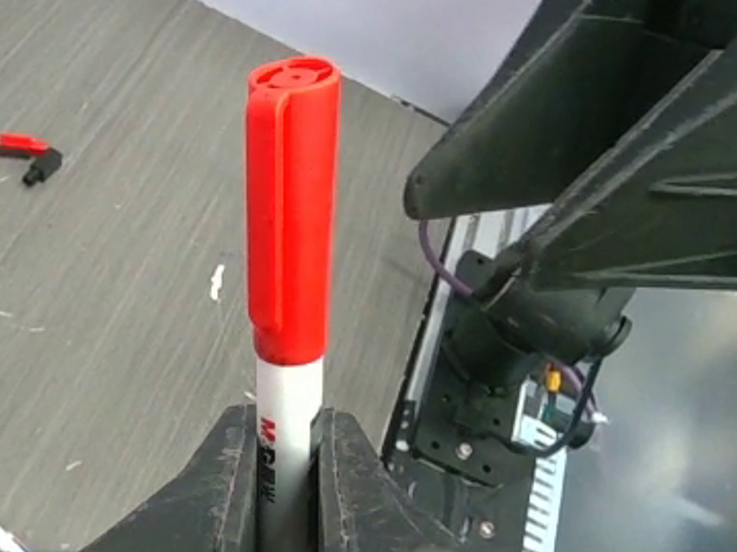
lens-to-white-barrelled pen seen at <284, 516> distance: 12 cm
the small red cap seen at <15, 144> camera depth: 56 cm
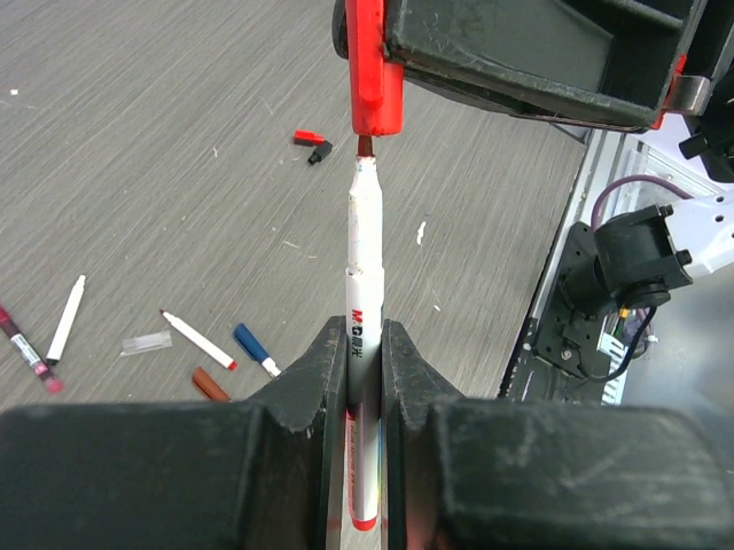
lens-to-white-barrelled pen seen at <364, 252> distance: 11 cm
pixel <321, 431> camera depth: 7 cm
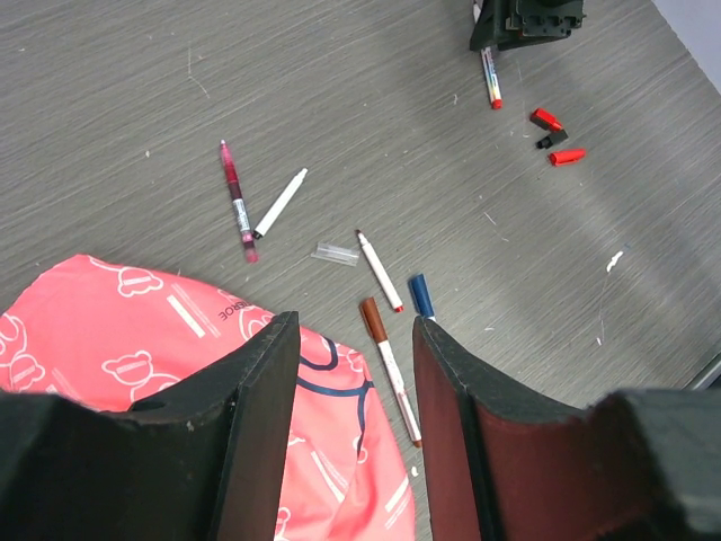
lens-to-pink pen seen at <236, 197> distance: 40 cm
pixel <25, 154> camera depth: 38 cm
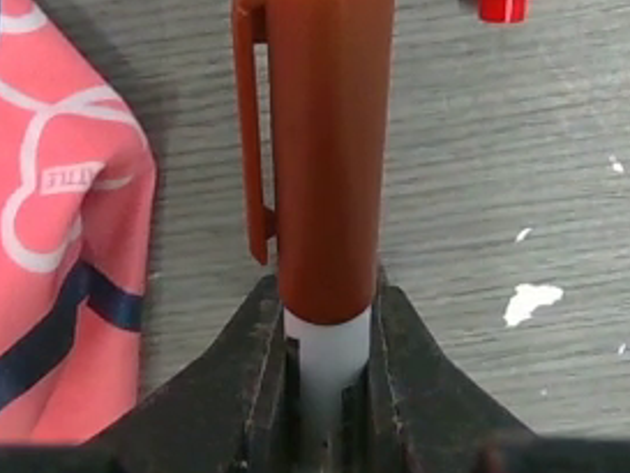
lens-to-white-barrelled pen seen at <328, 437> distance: 11 cm
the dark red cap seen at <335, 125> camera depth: 8 cm
